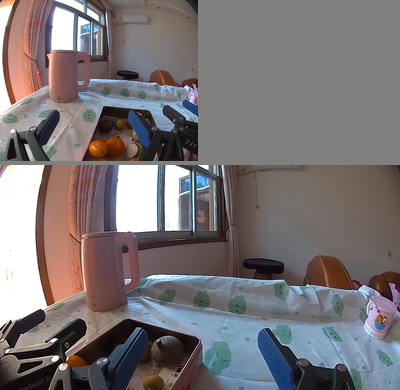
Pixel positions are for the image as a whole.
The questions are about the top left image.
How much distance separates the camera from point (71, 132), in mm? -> Approx. 175 millimetres
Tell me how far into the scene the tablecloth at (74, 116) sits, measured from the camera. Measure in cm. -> Approx. 24.2 centimetres
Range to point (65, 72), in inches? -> Approx. 12.1 inches
